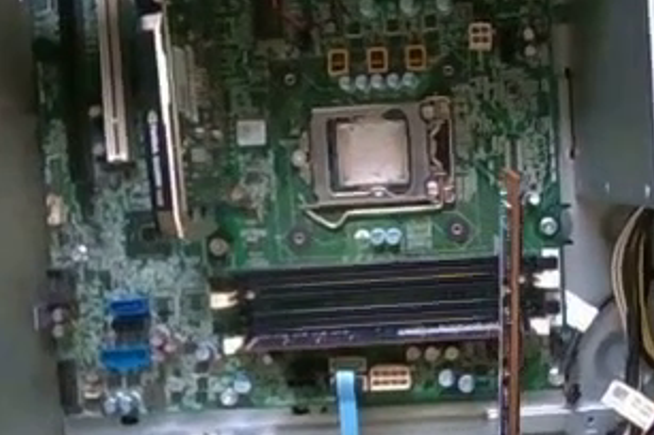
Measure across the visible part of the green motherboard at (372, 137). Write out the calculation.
True span ≈ 24.5 cm
Opposite edges: (42, 148), (558, 132)
Apparent span = sqrt((558 - 42)^2 + (148 - 132)^2) = 516 px
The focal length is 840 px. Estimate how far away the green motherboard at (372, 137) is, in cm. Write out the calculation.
Depth = focal length * true span / apparent span = 840 * 24.5 / 516 = 39.9 cm
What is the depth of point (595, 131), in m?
0.352
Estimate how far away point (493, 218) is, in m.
0.401
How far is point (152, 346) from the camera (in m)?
0.399
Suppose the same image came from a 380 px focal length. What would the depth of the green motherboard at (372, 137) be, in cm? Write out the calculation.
Depth = focal length * true span / apparent span = 380 * 24.5 / 516 = 18.0 cm
